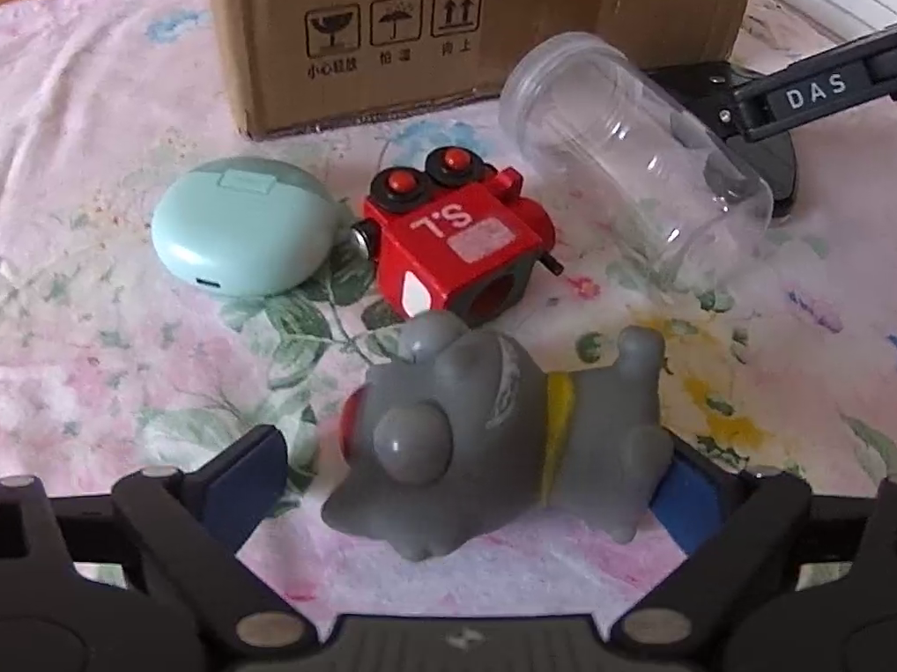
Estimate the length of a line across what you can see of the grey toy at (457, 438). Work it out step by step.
Real size ≈ 6.5 cm
Opposite edges: (341, 429), (671, 455)
Apparent size = sqrt((671 - 341)^2 + (455 - 429)^2) = 331 px
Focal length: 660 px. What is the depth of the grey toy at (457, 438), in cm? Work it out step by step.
Distance from the camera = focal length * real size / apparent size = 660 * 6.5 / 331 = 13.0 cm
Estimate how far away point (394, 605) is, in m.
0.14
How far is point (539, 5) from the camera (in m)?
0.25
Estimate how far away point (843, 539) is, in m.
0.08
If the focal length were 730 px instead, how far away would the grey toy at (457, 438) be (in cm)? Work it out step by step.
Distance from the camera = focal length * real size / apparent size = 730 * 6.5 / 331 = 14.3 cm
